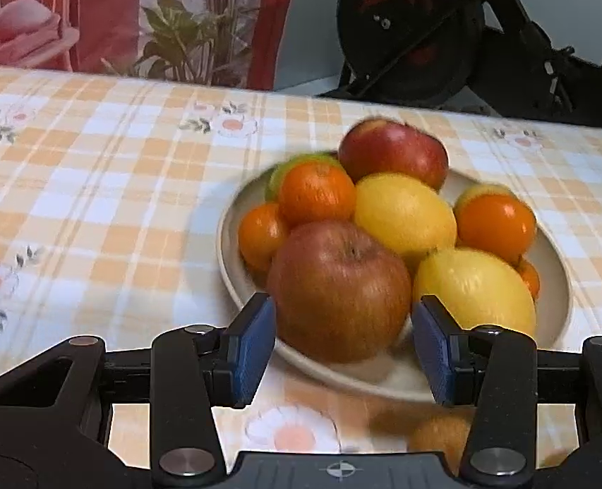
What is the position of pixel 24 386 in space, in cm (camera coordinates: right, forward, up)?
(-5.0, 8.3, -2.7)

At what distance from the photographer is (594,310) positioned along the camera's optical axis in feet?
0.954

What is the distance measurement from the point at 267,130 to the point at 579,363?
1.161 ft

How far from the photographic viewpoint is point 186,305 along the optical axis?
26.6 cm

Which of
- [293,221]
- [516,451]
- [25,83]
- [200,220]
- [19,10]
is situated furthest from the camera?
[19,10]

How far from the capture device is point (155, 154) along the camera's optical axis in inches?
14.48

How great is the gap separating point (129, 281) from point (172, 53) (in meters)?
0.660

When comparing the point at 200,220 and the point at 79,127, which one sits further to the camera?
the point at 79,127

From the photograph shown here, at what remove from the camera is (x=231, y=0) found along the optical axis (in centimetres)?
87.1

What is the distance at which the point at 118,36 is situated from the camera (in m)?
0.719

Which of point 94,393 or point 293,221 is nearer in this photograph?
point 94,393

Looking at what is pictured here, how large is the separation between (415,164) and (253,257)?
0.108m

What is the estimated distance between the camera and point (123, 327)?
0.817 feet

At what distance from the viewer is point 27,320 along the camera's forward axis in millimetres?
240

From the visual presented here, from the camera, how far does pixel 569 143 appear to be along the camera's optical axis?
1.563ft

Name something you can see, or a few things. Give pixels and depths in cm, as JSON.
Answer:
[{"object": "exercise bike", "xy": [494, 21], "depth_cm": 119.2}, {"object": "smaller mandarin", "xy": [262, 233], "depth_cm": 26.4}, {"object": "small brownish fruit", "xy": [441, 434], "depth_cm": 19.5}, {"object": "red apple", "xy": [394, 155], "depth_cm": 29.7}, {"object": "lemon", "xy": [473, 289], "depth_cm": 21.9}, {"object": "big brownish apple", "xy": [339, 289], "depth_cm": 21.5}]

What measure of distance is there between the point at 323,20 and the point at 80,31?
1.043 metres

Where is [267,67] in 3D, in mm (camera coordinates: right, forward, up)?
(-74, 1078, 374)
